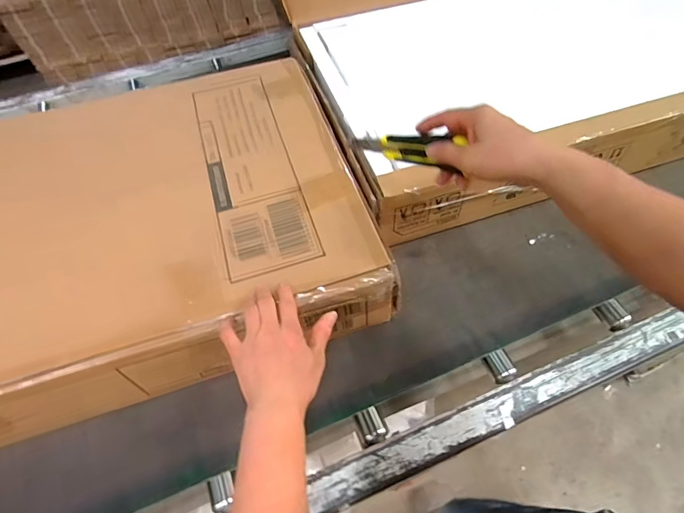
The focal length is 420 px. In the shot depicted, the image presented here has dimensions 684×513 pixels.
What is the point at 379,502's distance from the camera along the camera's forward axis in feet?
3.993

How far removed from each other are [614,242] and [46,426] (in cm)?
67.7

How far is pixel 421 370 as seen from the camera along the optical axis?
572mm

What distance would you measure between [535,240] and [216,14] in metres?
1.934

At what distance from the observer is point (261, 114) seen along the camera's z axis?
691 mm

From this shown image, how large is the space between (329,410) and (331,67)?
59.9 centimetres

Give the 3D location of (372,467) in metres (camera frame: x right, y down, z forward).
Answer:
(0.038, 0.259, 0.512)

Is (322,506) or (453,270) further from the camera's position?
(453,270)

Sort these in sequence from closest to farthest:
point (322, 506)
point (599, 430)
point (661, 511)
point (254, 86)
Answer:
point (322, 506) < point (254, 86) < point (661, 511) < point (599, 430)

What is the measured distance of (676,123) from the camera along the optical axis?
671 mm

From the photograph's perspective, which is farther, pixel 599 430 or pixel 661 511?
pixel 599 430

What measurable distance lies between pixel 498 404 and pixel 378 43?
26.46 inches

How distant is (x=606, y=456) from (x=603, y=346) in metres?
0.907

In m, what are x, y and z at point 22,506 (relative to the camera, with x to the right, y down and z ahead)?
(-0.396, 0.310, 0.523)

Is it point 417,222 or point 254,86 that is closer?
point 417,222

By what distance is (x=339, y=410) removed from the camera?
55.6 centimetres

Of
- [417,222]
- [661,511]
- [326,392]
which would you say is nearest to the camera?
[326,392]

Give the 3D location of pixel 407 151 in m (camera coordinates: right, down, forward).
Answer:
(0.076, -0.120, 0.475)

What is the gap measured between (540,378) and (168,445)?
0.500 m

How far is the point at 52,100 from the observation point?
997 mm

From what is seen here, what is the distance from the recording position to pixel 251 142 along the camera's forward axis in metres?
0.654

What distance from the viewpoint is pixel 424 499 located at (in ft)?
3.919

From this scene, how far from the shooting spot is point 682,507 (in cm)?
114.9
